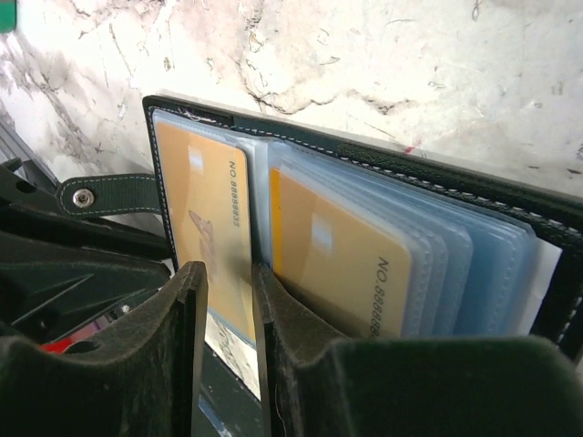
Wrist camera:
Q: Determine which is closer to the fingertips between the card holder at pixel (579,225) and the gold credit card at pixel (204,164). Reply in plain English.
A: It's the gold credit card that's closer.
